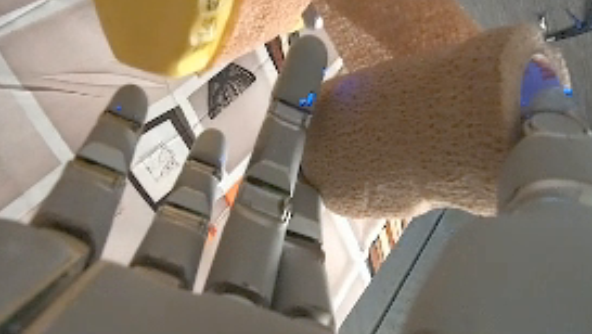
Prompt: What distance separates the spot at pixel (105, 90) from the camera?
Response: Roughly 579 mm from the viewpoint.

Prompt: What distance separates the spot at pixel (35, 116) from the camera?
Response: Roughly 520 mm from the viewpoint.

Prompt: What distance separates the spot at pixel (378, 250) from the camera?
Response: Roughly 981 mm from the viewpoint.

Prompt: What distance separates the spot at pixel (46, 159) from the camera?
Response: Roughly 518 mm from the viewpoint.

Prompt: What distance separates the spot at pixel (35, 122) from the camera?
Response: Roughly 519 mm from the viewpoint.

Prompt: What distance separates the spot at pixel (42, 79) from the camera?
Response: Roughly 530 mm from the viewpoint.

